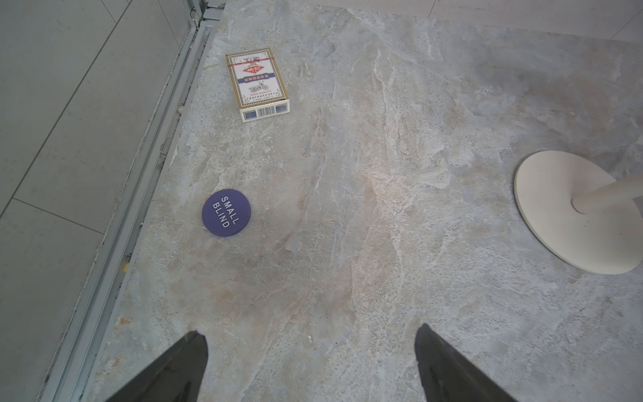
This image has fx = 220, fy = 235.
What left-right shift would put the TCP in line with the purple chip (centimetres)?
8.6 cm left
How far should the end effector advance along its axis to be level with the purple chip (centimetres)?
about 14.0 cm
